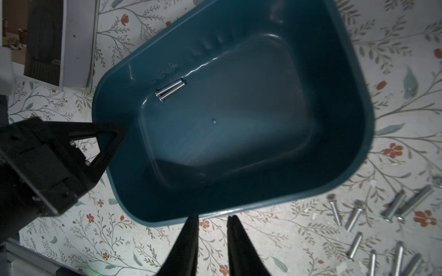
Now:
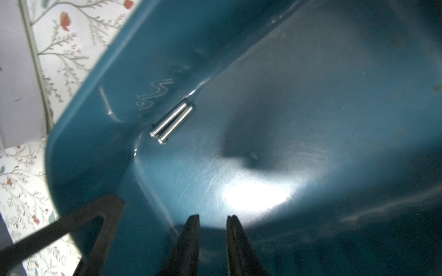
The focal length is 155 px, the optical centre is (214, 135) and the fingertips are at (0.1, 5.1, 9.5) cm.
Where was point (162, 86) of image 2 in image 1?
[173, 67]
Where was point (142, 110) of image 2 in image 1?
[157, 78]
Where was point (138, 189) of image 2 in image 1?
[139, 131]
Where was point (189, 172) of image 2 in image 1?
[173, 125]
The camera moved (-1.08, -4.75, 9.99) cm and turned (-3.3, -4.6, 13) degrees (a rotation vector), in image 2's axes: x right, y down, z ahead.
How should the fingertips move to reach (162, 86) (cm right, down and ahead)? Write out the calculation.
Same point in image 1: (173, 67)
Lens distortion: small, but non-square pixels can throw off triangulation
Estimated depth ≈ 10.3 cm
Right of the camera ≈ -3.4 cm
Down from the camera ≈ -3.0 cm
From the fingertips = (right, down, depth) - fingertips = (-3.4, -3.0, 10.3) - (0.1, 5.1, 9.5) = (-3.5, -8.1, 0.8) cm
Between the fingers? no
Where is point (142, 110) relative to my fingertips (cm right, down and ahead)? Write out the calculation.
Same point in image 1: (157, 78)
Lens distortion: small, but non-square pixels can throw off triangulation
Estimated depth ≈ 11.3 cm
Right of the camera = (x - centre x) × depth / focal length = (142 - 214) × 11.3 / 155 = -5.2 cm
Down from the camera = (y - centre y) × depth / focal length = (110 - 135) × 11.3 / 155 = -1.8 cm
From the fingertips = (right, down, depth) - fingertips = (-5.2, -1.8, 11.3) - (0.1, 5.1, 9.5) = (-5.3, -6.9, 1.8) cm
Between the fingers? no
